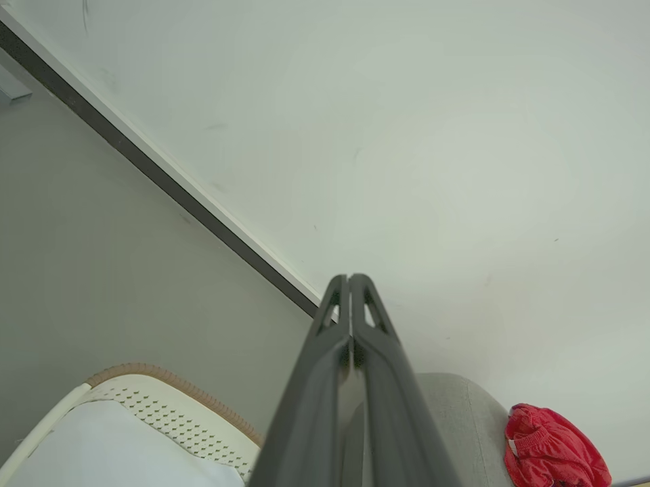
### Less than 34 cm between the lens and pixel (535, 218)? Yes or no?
no

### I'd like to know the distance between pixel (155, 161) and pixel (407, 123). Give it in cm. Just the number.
50.0

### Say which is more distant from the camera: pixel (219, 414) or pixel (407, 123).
pixel (407, 123)

